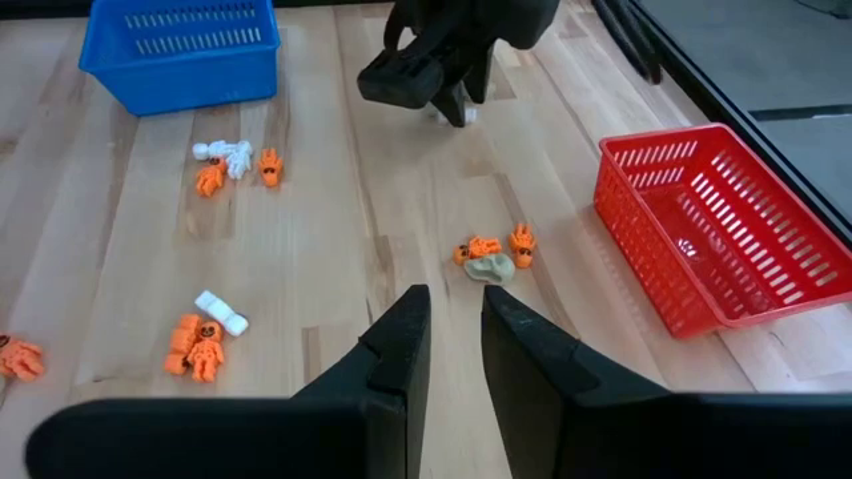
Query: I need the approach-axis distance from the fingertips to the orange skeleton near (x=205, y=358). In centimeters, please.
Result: 11.6 cm
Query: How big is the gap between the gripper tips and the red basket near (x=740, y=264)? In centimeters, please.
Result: 30.7 cm
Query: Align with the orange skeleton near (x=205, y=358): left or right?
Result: Left
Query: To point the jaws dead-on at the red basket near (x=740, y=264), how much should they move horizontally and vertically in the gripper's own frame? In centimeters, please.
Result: Right: 22.4 cm, down: 7.4 cm
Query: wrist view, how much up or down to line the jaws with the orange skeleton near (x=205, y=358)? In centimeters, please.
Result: Down: 9.9 cm
